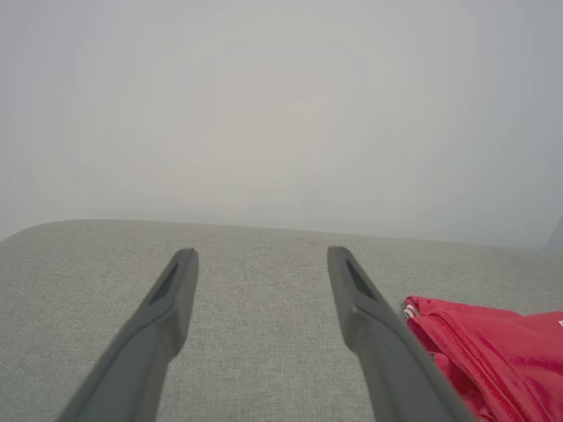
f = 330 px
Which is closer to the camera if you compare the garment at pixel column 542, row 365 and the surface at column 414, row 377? the surface at column 414, row 377
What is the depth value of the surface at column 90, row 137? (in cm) roughly 55.3 centimeters
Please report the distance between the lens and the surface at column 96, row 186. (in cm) roughly 59.4 centimeters
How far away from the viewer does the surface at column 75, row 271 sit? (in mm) roughly 331 millimeters
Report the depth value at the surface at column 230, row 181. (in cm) roughly 61.3 centimeters
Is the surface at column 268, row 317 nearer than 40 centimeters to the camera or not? yep
